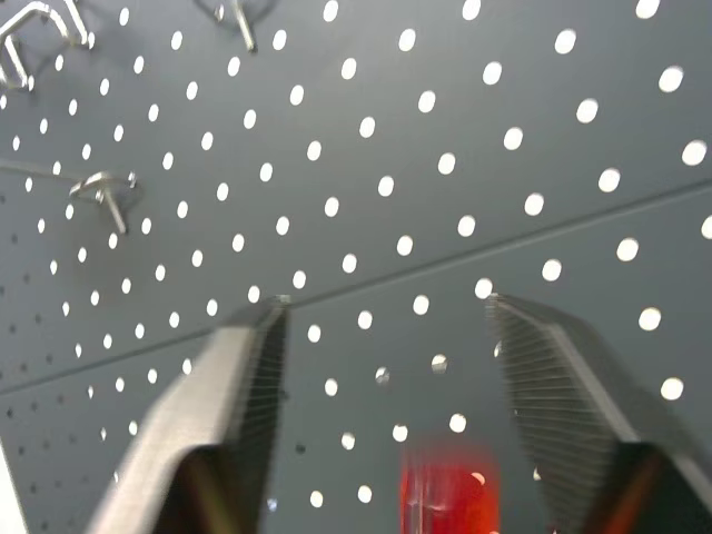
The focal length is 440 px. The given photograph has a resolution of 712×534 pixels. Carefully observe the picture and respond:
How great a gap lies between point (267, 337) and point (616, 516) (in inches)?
2.40

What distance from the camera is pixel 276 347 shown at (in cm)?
8.3

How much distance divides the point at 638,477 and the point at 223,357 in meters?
0.065

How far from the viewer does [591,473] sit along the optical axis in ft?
0.216

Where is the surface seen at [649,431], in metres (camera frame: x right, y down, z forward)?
(0.041, 0.022, 0.060)

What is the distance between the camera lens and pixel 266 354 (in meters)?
0.077

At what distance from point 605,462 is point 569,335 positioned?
2.1 centimetres

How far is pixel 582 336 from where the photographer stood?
75 mm

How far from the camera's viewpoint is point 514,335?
0.297 ft

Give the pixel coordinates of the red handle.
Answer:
(445, 494)

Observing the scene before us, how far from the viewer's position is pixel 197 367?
7.1 centimetres

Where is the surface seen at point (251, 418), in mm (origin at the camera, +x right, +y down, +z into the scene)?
(-16, 23, 68)

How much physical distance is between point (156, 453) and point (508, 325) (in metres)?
0.070

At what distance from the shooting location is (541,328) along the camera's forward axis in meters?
0.079

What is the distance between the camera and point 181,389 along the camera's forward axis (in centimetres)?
6.7
